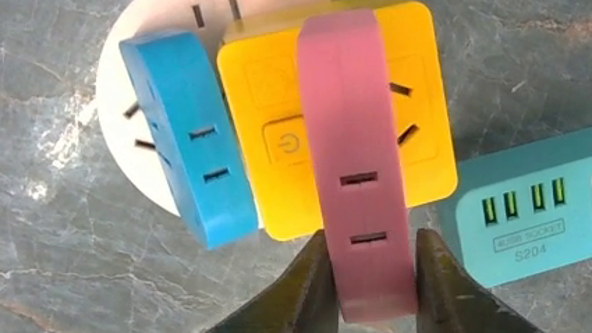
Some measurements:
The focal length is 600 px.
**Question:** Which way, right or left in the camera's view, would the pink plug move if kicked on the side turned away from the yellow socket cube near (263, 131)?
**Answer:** Left

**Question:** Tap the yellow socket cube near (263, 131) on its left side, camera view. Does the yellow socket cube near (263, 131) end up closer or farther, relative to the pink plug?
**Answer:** Closer

